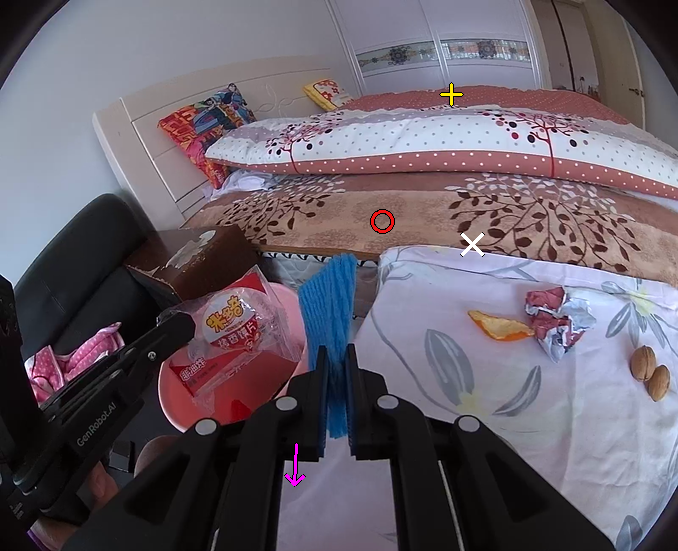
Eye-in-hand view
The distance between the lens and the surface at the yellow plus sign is 99.9 cm.
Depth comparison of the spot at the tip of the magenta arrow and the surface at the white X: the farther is the surface at the white X.
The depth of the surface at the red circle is 42.5 cm.
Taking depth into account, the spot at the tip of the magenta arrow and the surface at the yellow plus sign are 158.3 cm apart.
